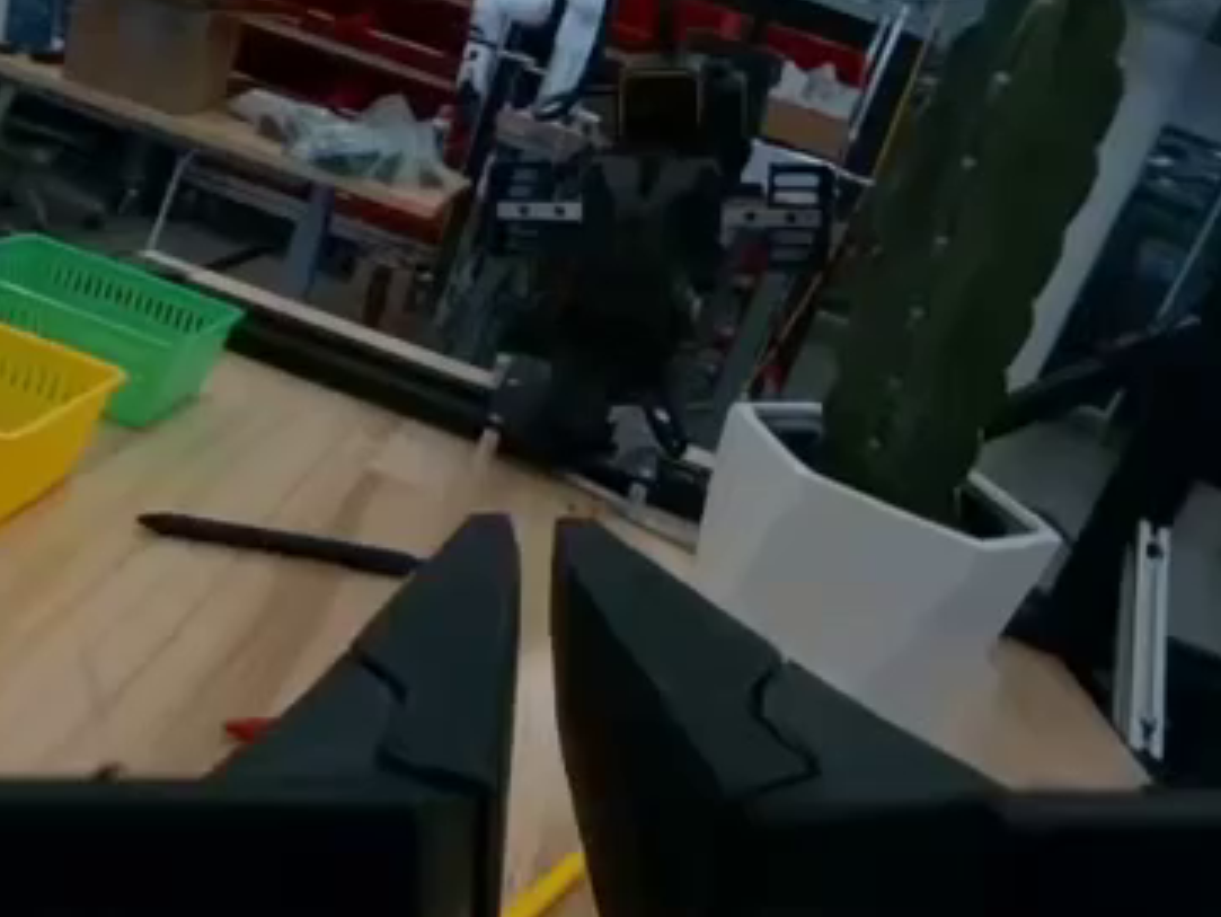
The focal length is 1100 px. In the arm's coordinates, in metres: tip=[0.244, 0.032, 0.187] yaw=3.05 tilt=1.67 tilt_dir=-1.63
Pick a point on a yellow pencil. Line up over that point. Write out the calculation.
Yellow pencil: at (529, 905)
Spot straight below the gripper: below the picture
Offset right in the picture ≈ 0.080 m
Offset up in the picture ≈ 0.202 m
Picture right, in the arm's axes = (cos(yaw), sin(yaw)) = (cos(3.05), sin(3.05)) = (-0.996, 0.091)
Picture up, in the arm's axes = (-sin(yaw), cos(yaw)) = (-0.091, -0.996)
Move = offset right × picture right + offset up × picture up = 0.080 × (-0.996, 0.091) + 0.202 × (-0.091, -0.996) = (-0.098, -0.194) m
Goal = tip + move = (0.244, 0.032) + (-0.098, -0.194) = (0.146, -0.162) m
Length of the move = √((-0.098)² + (-0.194)²) = 0.217 m
Lined up to begin with (within 0.02 m)? 0.217 ≥ 0.02, so no
